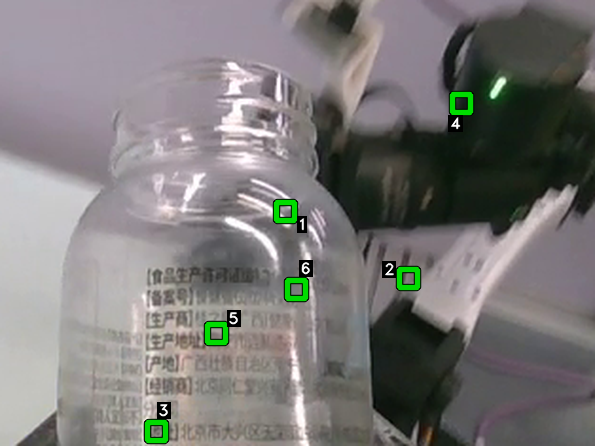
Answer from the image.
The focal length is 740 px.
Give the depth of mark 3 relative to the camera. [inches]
3.9 in

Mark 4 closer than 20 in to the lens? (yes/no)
yes

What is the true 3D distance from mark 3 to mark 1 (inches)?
1.5 in

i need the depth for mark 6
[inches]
4.3 in

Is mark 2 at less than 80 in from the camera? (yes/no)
yes

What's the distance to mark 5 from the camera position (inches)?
4.1 in

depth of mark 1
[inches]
4.6 in

